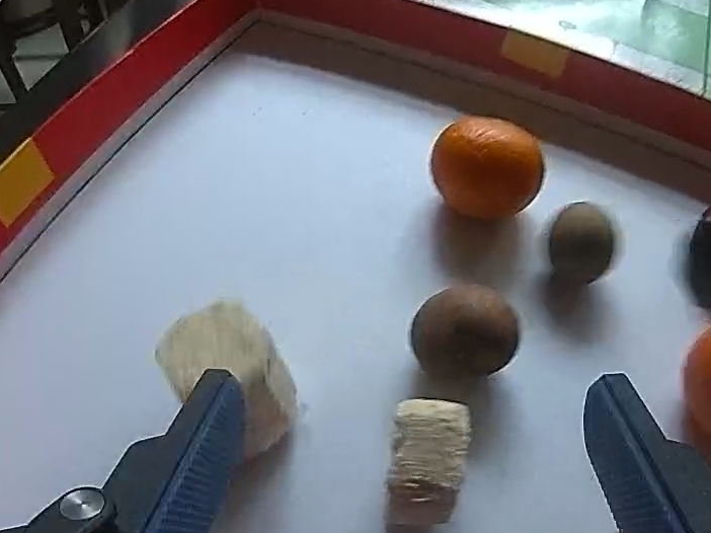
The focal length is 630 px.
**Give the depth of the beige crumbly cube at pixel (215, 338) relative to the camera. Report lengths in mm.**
132 millimetres

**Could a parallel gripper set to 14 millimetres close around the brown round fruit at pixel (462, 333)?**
no

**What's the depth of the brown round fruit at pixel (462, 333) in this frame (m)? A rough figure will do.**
0.14 metres

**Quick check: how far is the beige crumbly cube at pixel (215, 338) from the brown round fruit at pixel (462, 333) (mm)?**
57 millimetres

